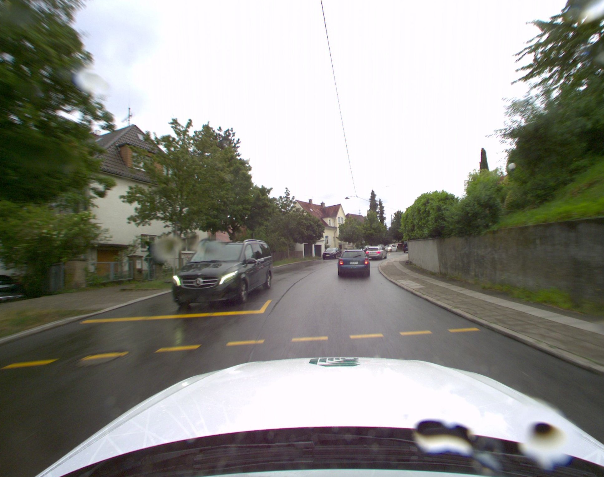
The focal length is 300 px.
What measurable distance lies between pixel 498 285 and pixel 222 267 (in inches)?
322

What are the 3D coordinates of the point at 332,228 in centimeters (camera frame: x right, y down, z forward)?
(613, -182, 5687)

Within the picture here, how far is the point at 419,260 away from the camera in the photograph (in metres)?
18.1

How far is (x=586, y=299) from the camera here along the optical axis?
18.7 ft

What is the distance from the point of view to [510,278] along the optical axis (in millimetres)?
8171

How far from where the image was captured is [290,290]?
11.1 meters

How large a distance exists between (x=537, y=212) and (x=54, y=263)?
19.7 metres

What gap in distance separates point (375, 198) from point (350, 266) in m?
55.6

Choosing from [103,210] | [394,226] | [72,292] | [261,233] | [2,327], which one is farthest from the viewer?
[394,226]

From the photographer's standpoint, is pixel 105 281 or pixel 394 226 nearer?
pixel 105 281

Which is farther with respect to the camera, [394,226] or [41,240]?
[394,226]

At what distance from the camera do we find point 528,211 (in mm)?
9131

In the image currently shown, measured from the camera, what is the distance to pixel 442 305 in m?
7.28

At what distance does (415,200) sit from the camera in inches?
664

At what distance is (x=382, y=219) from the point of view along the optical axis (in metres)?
67.0

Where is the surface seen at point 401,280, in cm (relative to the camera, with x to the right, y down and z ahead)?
(434, 177, 1261)

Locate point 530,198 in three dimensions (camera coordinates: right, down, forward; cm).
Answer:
(746, -128, 915)

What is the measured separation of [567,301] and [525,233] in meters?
2.10

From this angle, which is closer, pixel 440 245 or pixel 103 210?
pixel 440 245

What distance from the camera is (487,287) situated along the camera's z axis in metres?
9.03

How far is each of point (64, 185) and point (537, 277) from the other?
11486 millimetres

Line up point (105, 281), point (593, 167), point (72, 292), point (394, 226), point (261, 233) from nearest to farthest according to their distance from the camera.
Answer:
point (593, 167) < point (72, 292) < point (105, 281) < point (261, 233) < point (394, 226)

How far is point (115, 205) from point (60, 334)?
55.6 feet
